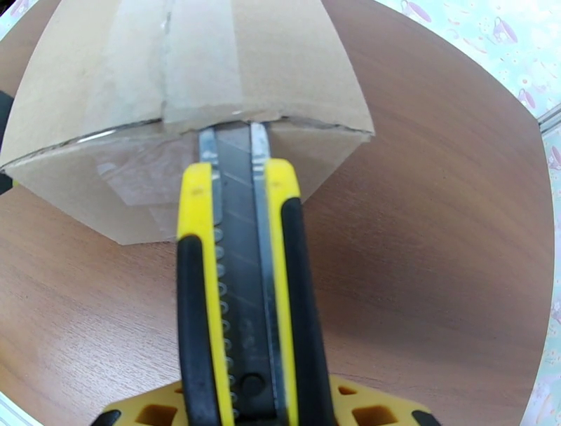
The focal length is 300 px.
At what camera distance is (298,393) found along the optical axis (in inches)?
2.08

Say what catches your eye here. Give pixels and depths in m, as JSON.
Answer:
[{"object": "tape", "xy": [203, 55], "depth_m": 0.076}, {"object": "knife", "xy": [242, 293], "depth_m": 0.065}]

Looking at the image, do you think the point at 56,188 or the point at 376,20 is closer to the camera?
the point at 56,188

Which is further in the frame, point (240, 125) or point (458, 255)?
point (458, 255)

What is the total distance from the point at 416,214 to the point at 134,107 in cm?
26.6

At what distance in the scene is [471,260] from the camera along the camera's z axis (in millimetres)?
267

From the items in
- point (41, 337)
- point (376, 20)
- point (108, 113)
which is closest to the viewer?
point (108, 113)

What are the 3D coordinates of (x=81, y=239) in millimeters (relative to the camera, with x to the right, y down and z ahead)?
(-163, 4, 215)

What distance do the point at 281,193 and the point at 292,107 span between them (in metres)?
0.029

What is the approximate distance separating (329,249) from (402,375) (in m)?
0.142

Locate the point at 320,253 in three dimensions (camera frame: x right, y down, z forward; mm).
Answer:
(40, 16, 242)

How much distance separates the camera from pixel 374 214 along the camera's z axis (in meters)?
0.257

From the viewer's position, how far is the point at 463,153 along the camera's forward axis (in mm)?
295

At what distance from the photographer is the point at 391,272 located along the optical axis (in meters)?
0.249

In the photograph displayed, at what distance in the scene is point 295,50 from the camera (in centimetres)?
8.4

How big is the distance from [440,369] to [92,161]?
324 millimetres

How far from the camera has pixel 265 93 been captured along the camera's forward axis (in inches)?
3.03

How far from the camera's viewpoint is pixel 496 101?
1.125 ft
